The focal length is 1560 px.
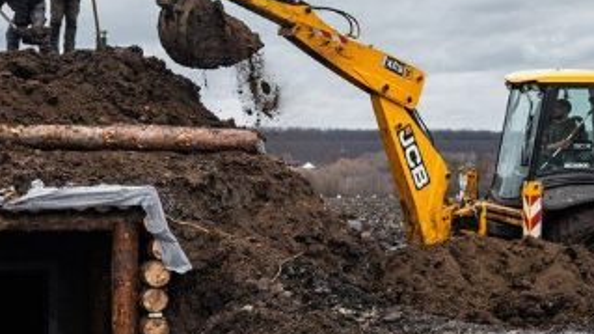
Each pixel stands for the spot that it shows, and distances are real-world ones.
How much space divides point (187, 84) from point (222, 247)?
3.07m

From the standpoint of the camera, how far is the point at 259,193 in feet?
50.8

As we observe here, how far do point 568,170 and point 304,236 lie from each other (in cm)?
321

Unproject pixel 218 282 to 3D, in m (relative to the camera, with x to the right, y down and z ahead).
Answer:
(-0.70, 1.03, 13.99)

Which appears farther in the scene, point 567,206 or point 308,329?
point 567,206

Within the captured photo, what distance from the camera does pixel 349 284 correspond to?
48.5 feet

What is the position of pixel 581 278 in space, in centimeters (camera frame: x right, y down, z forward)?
(283, 111, 1536)

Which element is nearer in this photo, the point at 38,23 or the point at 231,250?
the point at 231,250

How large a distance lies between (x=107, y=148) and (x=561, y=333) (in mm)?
4610

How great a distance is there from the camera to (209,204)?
14.8 meters

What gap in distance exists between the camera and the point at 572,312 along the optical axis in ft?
48.8

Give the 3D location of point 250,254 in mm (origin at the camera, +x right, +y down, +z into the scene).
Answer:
(-427, 805, 14353)

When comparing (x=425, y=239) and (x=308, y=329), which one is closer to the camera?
(x=308, y=329)

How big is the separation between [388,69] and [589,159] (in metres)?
2.42

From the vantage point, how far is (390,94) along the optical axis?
56.6 feet

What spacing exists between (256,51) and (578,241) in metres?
3.98

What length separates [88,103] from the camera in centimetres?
1563

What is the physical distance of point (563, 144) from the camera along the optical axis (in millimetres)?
16623

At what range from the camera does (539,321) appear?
14.9m

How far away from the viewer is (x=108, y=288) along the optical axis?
14199mm

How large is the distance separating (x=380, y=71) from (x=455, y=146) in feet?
204
